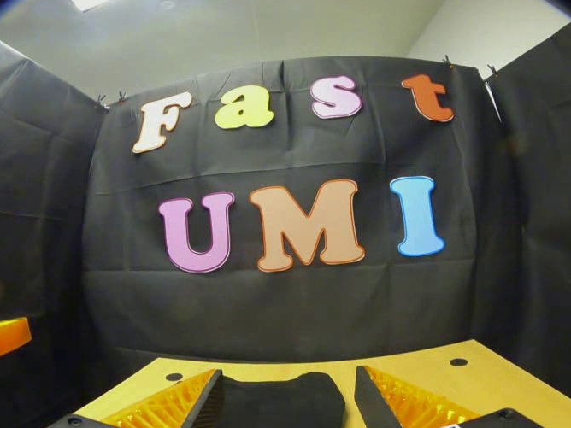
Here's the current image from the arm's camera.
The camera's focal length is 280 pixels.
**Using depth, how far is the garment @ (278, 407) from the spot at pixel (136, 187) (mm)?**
Approx. 1037 millimetres

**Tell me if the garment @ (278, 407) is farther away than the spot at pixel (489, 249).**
No

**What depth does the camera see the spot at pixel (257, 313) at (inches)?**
Approx. 34.4 inches

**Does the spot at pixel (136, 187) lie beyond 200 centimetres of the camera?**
No

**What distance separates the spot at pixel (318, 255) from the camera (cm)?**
Approx. 89.4 centimetres

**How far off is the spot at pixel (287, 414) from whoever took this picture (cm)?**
Approx. 43.4 centimetres

